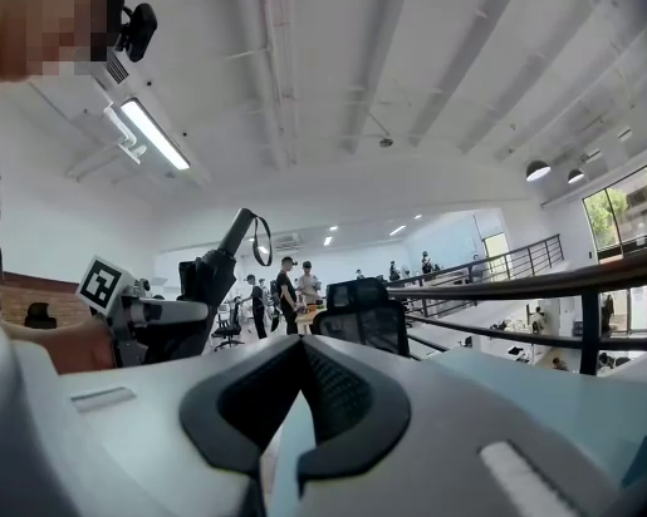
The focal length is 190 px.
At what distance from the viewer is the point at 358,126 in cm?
267.7

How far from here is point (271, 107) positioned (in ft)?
6.169

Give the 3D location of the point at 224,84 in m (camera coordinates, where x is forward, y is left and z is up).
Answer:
(1.474, 1.096, 1.989)

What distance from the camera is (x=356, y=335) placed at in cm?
99.5

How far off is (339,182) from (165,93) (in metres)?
2.957

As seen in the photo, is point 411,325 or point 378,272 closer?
point 411,325

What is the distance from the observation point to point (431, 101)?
93.49 inches

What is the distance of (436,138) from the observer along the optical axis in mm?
3158

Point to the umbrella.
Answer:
[215, 269]

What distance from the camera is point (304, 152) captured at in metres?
3.098

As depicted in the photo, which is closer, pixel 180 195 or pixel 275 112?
pixel 275 112

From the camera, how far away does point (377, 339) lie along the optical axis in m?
0.993

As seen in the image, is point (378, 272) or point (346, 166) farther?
point (378, 272)

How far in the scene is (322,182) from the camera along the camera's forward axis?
325.6cm

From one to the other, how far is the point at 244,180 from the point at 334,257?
291.1cm

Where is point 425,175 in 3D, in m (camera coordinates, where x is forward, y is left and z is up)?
(3.479, -2.125, 1.675)

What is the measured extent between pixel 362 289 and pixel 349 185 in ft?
8.879

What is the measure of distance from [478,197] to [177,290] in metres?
6.798
